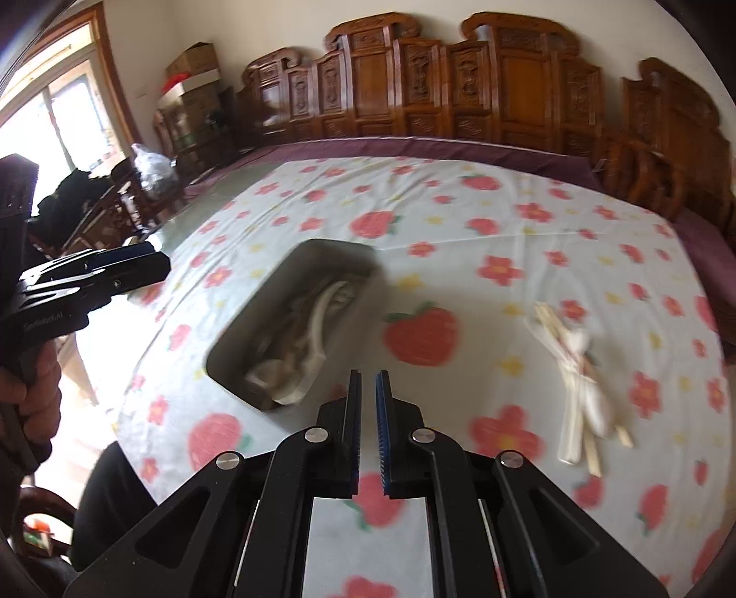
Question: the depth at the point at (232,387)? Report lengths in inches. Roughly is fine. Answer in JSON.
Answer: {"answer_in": 11}

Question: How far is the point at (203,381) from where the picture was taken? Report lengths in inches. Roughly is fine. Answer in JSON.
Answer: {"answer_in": 12}

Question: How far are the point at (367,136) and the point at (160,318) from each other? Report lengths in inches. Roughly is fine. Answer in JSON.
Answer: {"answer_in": 49}

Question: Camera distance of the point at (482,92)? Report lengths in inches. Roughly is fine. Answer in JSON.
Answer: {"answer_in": 33}

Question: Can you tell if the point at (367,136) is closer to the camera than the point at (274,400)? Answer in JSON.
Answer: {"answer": false}

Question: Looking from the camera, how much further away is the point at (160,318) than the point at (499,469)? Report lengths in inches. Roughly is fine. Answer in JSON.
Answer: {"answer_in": 13}

